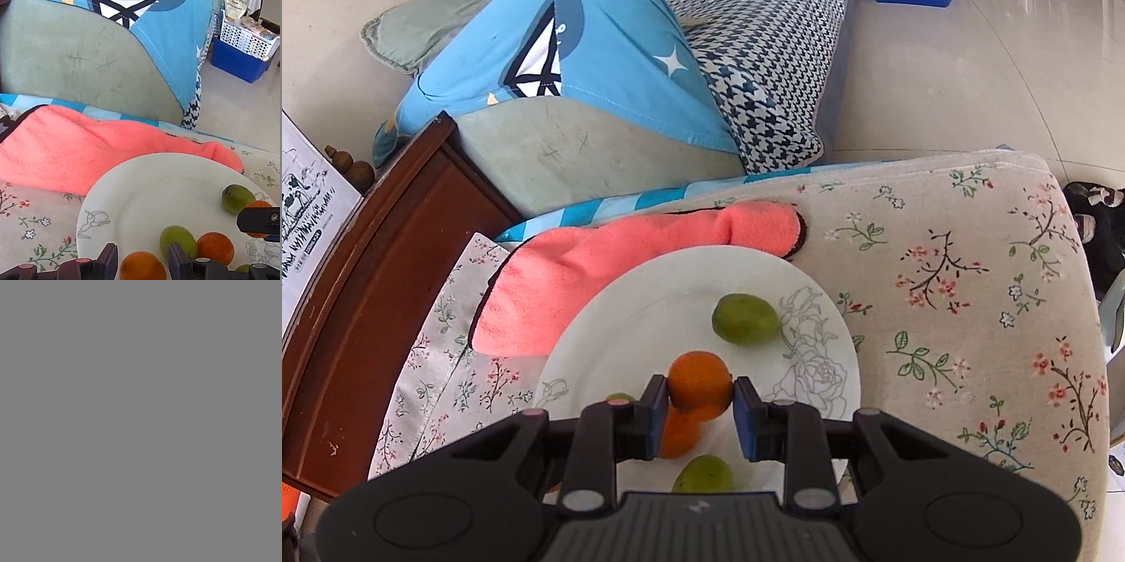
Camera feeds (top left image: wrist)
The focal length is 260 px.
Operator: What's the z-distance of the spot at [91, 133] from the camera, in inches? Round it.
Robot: The depth is 11 in.
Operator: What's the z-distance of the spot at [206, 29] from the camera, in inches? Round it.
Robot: The depth is 13 in.
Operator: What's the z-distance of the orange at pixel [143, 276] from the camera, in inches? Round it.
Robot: The depth is 6 in.
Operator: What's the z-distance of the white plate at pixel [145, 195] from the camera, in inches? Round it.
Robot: The depth is 9 in.
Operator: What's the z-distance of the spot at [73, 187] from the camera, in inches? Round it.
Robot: The depth is 9 in.
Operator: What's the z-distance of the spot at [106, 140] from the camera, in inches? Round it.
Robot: The depth is 11 in.
